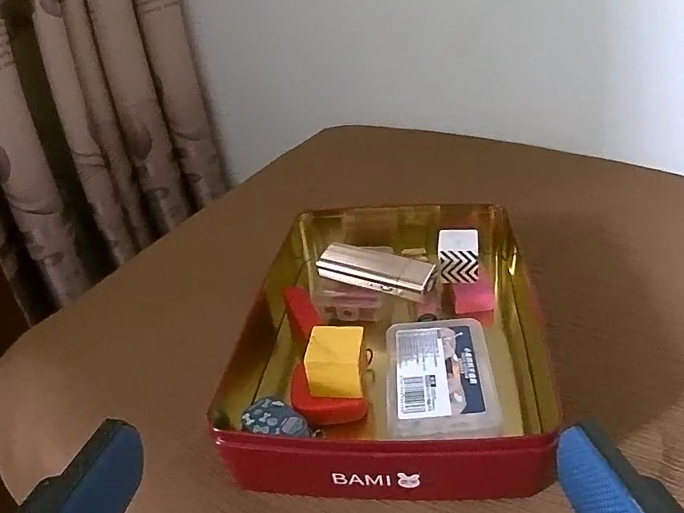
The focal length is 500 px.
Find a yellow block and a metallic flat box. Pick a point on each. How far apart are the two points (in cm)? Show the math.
Yellow block: at (334, 362), depth ≈ 29.0 cm
Metallic flat box: at (374, 272), depth ≈ 37.0 cm
Gap in the image plane ≈ 6.1 cm
Depth gap = 37.0 - 29.0 = 8.0 cm
Distance = sqrt(gap in the image plane^2 + depth gap^2) = sqrt(6.1^2 + 8.0^2) = 10.1 cm
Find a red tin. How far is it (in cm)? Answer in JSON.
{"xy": [386, 478], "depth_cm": 24.2}
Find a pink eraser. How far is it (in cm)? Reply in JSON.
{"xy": [472, 298], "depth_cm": 36.9}
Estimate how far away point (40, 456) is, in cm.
31.6
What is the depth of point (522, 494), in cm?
24.5
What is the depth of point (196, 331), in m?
0.403
